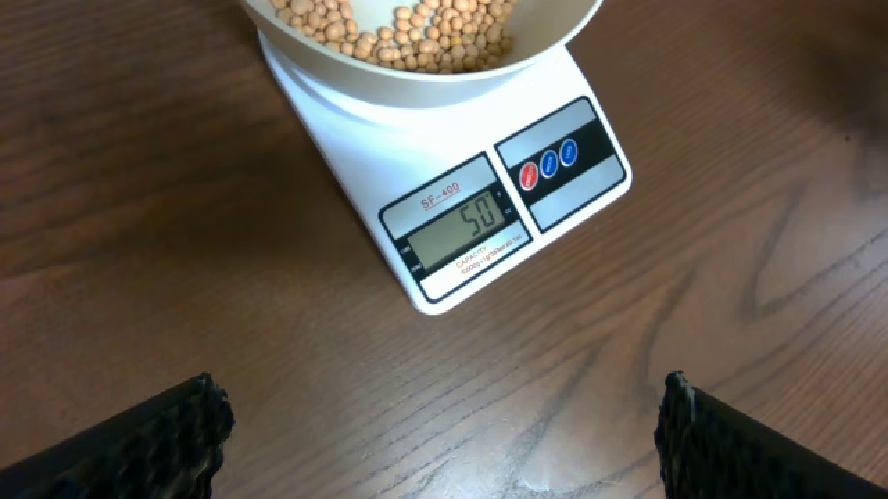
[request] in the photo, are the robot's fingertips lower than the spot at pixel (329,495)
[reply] No.
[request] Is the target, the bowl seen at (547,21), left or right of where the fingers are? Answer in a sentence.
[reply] Compared with the jaws, the bowl is off to the right.
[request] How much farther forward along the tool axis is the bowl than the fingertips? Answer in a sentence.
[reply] Depth-wise, along the approach, the bowl lies in front of the fingers by 5.8 inches.
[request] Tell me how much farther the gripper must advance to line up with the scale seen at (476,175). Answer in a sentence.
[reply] The axial distance from the jaws to the scale is 6.3 inches.
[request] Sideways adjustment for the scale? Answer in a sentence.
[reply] The side offset from the fingertips to the scale works out to 0.6 inches to the right.
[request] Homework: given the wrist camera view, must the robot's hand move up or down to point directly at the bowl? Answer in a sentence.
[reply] In the gripper's camera frame, the direction toward the bowl is up.
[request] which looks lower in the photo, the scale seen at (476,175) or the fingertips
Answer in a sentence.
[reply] The fingertips are lower in the photo.
